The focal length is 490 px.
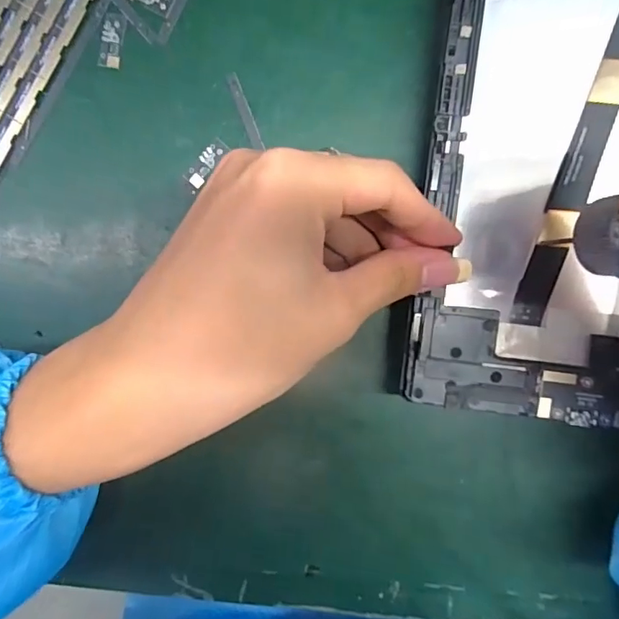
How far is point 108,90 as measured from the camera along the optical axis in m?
0.242

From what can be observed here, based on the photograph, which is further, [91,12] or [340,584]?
[340,584]

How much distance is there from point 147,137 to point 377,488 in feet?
0.702

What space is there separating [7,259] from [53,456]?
0.454 ft

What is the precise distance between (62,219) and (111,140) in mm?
47

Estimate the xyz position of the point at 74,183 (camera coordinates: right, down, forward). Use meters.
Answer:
(-0.121, -0.065, 0.245)

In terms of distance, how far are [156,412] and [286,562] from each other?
149 millimetres

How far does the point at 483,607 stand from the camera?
0.259 m

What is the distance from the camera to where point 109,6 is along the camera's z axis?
0.237m

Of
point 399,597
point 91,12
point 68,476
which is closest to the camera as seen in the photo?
point 68,476

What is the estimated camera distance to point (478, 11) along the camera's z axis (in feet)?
0.693

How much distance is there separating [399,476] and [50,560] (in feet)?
0.532

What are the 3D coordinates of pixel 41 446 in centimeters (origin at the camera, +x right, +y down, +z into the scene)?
(-8.9, 4.5, 15.9)

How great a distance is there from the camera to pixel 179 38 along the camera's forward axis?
24.0 centimetres

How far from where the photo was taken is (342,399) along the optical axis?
25.9 centimetres

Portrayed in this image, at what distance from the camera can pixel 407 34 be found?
237 millimetres

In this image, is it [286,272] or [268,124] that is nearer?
[286,272]

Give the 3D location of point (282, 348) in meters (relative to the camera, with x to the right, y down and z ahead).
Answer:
(-0.009, 0.013, 0.164)

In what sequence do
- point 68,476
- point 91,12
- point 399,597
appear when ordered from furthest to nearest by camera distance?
point 399,597 > point 91,12 > point 68,476

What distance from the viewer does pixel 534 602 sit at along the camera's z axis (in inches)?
10.20

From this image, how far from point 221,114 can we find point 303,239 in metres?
0.118

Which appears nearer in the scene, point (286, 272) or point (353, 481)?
point (286, 272)

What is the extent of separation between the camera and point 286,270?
15.9 cm
